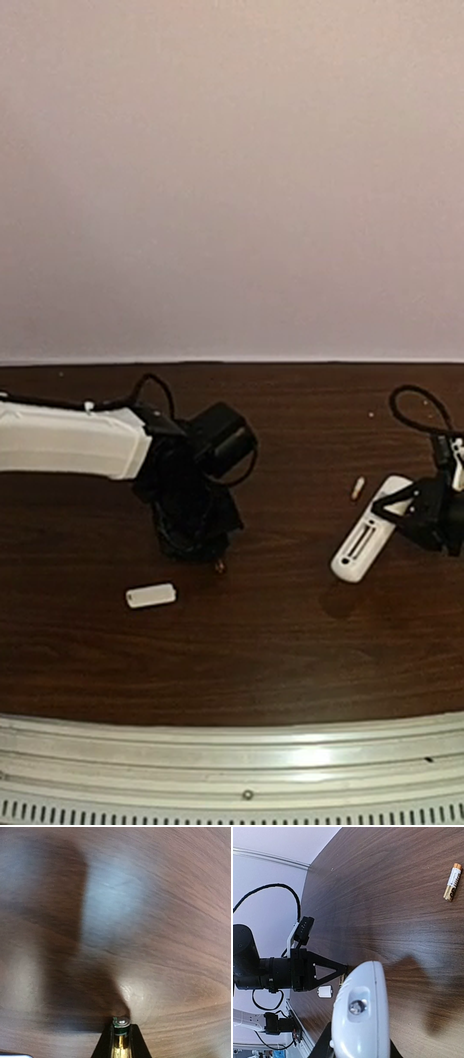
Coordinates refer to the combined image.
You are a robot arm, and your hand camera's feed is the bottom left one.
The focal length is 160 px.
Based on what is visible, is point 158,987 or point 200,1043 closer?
point 158,987

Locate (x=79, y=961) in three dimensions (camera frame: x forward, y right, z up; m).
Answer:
(0.077, -0.017, -0.009)

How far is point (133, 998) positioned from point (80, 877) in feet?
0.231

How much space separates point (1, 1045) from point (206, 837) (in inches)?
7.61

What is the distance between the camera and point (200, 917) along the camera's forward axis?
0.084 metres

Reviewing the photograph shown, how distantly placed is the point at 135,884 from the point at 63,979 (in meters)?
0.058

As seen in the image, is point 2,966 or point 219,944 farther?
point 219,944

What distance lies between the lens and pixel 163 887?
2.92 inches

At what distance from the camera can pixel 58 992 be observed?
7.9 centimetres

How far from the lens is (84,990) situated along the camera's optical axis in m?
0.082

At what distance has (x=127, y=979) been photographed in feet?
0.280

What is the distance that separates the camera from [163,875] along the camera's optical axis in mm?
73

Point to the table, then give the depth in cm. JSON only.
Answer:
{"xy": [178, 947], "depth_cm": 8.6}

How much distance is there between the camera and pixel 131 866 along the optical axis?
0.224 feet

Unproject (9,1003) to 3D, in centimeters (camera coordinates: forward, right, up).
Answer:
(7.5, -6.1, -3.4)

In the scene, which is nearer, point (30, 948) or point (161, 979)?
point (30, 948)

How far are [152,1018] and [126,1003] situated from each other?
26 mm

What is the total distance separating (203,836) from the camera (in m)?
0.070
